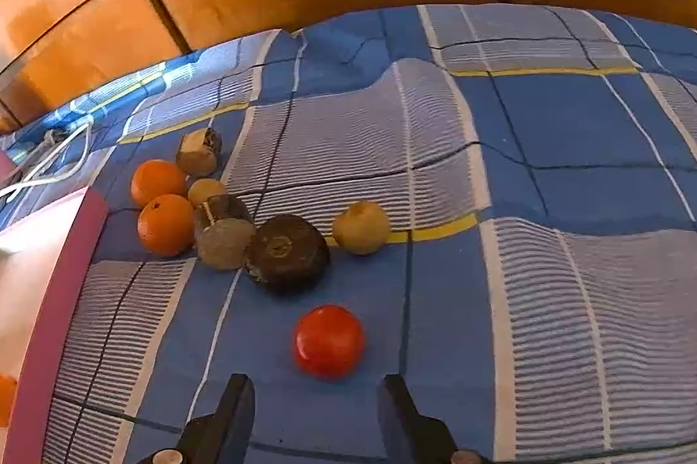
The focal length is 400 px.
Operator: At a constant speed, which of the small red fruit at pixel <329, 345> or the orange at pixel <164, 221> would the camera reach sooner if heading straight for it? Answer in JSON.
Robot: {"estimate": "the small red fruit"}
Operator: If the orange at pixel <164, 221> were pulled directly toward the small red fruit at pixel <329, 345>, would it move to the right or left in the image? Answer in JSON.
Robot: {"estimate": "right"}
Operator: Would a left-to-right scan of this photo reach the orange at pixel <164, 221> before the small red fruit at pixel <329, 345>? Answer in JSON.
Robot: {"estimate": "yes"}
